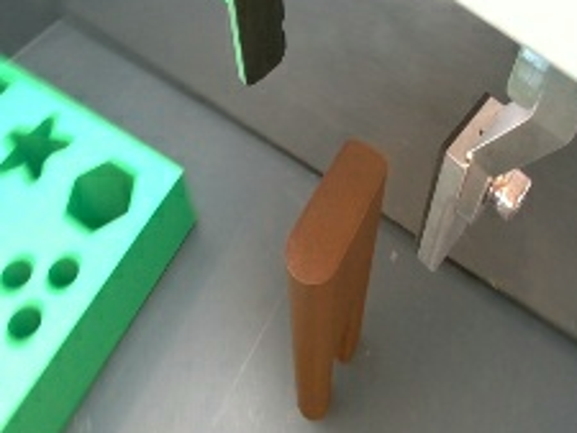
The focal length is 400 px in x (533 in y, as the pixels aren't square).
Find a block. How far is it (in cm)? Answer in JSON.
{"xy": [329, 252], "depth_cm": 16.4}
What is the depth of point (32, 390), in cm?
23.9
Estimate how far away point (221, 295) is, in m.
0.322
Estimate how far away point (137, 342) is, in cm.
30.3
